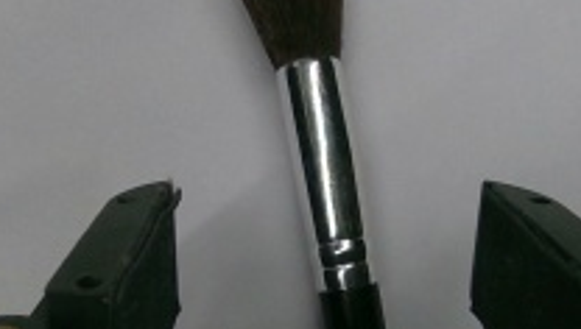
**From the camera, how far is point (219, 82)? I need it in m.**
The depth of point (219, 82) is 0.135m.

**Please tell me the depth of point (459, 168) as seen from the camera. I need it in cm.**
From where the picture was taken, point (459, 168) is about 13.1cm away.

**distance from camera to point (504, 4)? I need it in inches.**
Seen from the camera, point (504, 4) lies at a depth of 5.4in.

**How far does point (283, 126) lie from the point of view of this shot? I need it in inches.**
In camera coordinates, point (283, 126) has a depth of 5.2in.

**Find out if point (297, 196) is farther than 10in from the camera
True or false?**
False

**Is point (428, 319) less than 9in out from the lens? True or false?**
True

